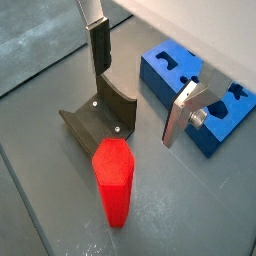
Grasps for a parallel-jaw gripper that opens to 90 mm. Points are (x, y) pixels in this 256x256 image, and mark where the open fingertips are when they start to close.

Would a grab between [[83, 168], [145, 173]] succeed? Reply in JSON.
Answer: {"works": true}

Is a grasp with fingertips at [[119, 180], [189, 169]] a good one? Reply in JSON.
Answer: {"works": false, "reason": "finger_hits_object"}

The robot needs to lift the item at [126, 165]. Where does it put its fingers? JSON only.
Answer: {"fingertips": [[87, 183], [141, 174]]}

